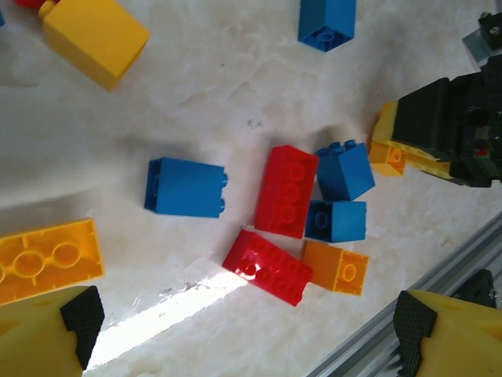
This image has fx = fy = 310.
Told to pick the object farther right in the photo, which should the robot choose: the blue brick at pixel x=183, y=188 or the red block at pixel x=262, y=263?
the red block

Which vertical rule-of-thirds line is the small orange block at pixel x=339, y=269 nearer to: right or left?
right

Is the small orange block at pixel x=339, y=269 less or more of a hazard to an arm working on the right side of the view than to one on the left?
more

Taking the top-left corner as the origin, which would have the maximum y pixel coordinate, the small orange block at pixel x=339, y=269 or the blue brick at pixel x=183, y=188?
the small orange block

